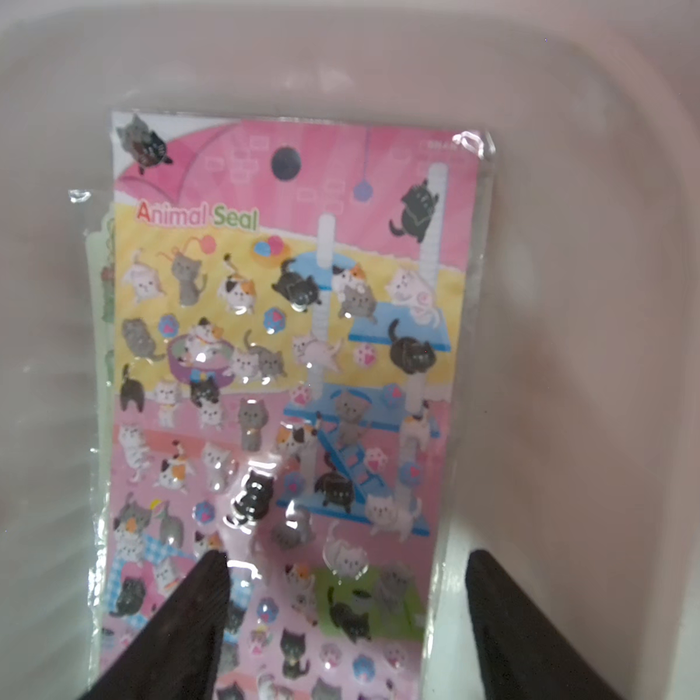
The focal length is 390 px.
The axial distance from the jaws to the top sheet at 289,339 is four centimetres.
The in-plane displacement between the gripper axis and the top sheet at 289,339 amounts to two centimetres left and four centimetres up.
